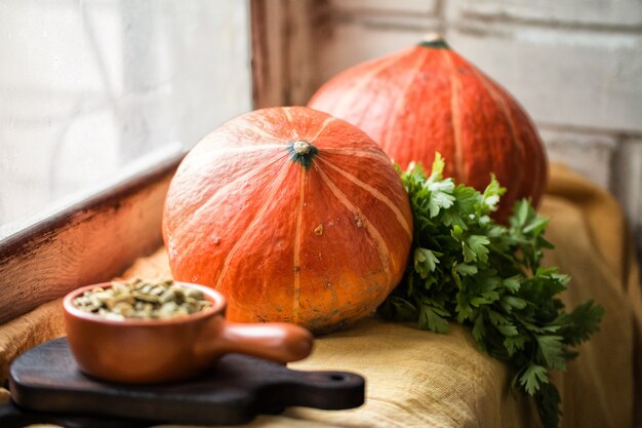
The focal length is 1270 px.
How do the large orange pumpkin at (290, 218) and the wooden bowl at (173, 342) compare, which is closer to the camera?
Answer: wooden bowl
Checking: how far is the pile of pumpkin seeds from my camera right now in cm?
Answer: 89.1
Compared with the spot at pixel (322, 163), is the bowl handle closer to the camera? Reply YES or NO.
Answer: YES
Estimate the camera's range to the spot at pixel (192, 323). (in cm)
Answer: 85.4
